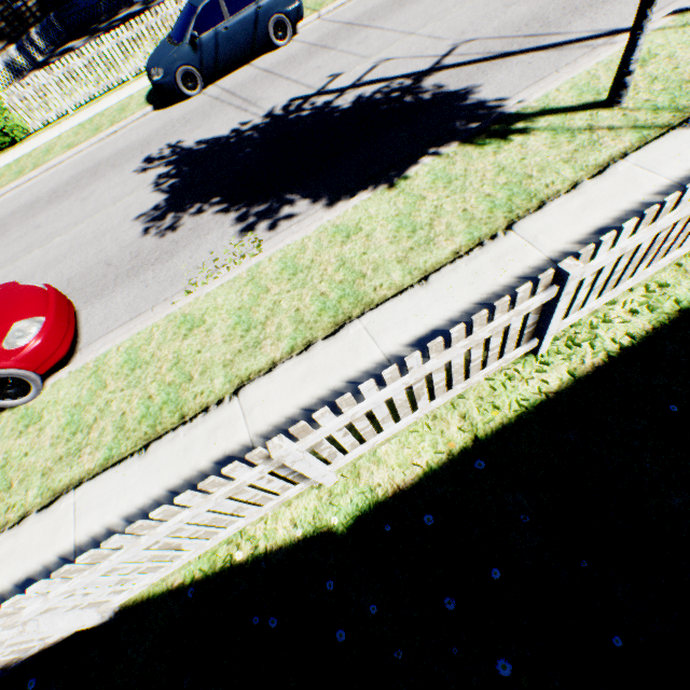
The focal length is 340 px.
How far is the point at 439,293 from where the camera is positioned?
13.7 ft

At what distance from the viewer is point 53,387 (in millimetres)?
5195

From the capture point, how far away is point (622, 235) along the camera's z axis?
2.65 metres

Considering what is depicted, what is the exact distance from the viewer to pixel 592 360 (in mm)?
3408

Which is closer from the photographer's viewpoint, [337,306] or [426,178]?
[337,306]

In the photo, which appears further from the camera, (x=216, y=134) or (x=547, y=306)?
(x=216, y=134)

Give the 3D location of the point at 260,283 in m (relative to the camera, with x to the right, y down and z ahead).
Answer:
(-1.26, -0.92, 5.13)

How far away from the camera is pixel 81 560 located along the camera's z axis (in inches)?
94.5

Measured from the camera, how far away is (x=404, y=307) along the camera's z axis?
421cm

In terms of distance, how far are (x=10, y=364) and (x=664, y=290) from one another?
26.2 feet

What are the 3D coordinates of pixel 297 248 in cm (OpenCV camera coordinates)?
(-74, -148, 530)

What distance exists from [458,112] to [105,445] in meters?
7.65

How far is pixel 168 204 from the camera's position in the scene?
7301 millimetres

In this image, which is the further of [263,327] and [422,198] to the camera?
[422,198]

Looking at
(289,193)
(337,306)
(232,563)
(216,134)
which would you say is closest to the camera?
(232,563)

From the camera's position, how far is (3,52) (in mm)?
17859

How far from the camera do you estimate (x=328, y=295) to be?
464 cm

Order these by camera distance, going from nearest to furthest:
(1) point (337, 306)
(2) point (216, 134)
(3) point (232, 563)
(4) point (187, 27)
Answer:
(3) point (232, 563)
(1) point (337, 306)
(2) point (216, 134)
(4) point (187, 27)

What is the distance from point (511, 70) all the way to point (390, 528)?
26.1 ft

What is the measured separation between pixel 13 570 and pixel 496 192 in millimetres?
7465

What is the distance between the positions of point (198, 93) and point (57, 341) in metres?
8.92

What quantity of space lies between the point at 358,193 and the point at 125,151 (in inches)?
306

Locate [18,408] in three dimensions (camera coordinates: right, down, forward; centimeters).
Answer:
(-489, 95, 517)
